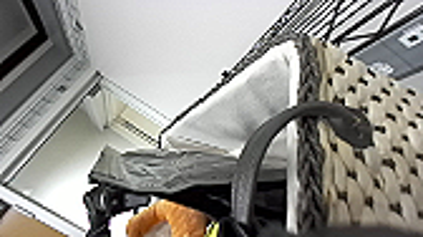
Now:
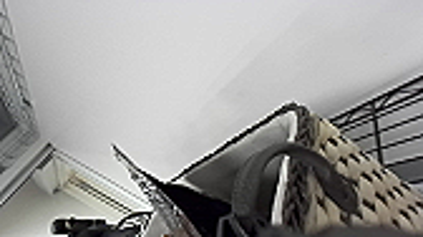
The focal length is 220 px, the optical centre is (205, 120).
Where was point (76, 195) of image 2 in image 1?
[121, 133]
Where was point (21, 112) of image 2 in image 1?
[75, 36]
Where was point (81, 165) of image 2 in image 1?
[125, 92]
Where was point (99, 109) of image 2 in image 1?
[136, 17]
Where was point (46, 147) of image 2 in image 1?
[95, 75]
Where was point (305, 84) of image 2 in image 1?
out of view
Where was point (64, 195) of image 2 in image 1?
[111, 132]
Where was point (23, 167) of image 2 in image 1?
[80, 89]
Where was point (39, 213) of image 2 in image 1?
[93, 144]
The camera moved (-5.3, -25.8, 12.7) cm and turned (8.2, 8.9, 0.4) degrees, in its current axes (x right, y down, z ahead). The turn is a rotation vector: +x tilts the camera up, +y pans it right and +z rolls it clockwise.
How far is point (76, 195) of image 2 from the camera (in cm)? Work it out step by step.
Match in image 1: (121, 133)
Lens distortion: small
With the camera's turn undone = (121, 133) rotated by (-8.2, -8.9, -0.4) degrees = (77, 168)
Shift in y = 168 - 195 = -27 px
Pixels from centre = 168 - 120 = 48 px
Depth = (focal length * move down - pixels from centre * move ahead) / shift = (220 * (-25.8) - 48 * 12.7) / (-27) = (-5676 - 609.6) / (-27) = -6285.6 / (-27) = 232.8 cm
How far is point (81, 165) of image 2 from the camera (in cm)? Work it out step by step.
Match in image 1: (125, 92)
Lens distortion: small
With the camera's turn undone = (125, 92) rotated by (-8.2, -8.9, -0.4) degrees = (84, 124)
Shift in y = 124 - 165 = -41 px
Pixels from centre = 124 - 120 = 4 px
Depth = (focal length * move down - pixels from centre * move ahead) / shift = (220 * (-25.8) - 4 * 12.7) / (-41) = (-5676 - 50.8) / (-41) = -5726.8 / (-41) = 139.7 cm
